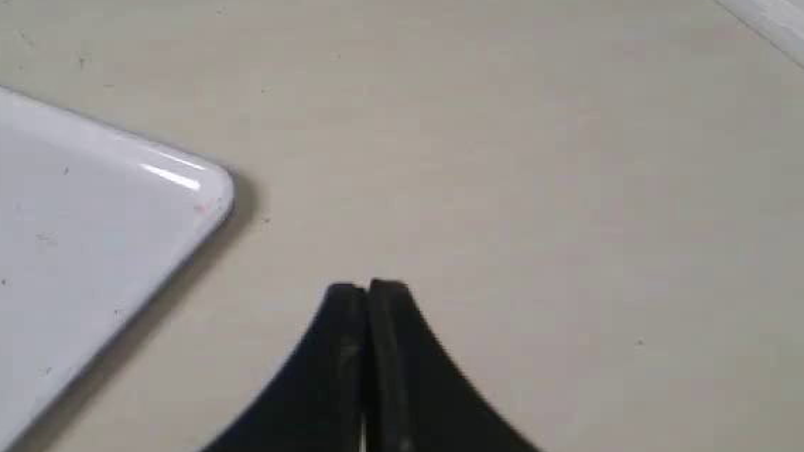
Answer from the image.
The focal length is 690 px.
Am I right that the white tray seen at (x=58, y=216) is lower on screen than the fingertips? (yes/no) No
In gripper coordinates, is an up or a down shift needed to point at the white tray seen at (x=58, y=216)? Down
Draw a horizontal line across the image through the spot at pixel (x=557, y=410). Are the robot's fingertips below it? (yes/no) No
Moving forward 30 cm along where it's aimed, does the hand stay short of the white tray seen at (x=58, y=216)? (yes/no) No
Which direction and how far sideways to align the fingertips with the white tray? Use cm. Left: 15.9 cm
